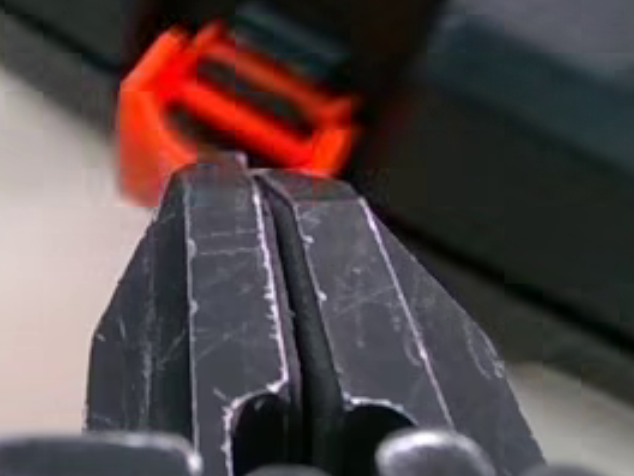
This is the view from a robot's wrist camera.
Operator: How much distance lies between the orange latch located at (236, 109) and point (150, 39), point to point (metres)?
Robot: 0.020
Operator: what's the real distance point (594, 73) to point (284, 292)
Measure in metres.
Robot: 0.057
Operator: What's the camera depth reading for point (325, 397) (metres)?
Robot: 0.065
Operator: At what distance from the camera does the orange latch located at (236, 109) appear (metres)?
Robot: 0.125
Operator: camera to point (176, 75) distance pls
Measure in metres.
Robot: 0.127
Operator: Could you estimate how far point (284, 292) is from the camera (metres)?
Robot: 0.073
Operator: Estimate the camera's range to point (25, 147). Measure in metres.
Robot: 0.159
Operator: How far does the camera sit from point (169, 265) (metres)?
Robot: 0.074
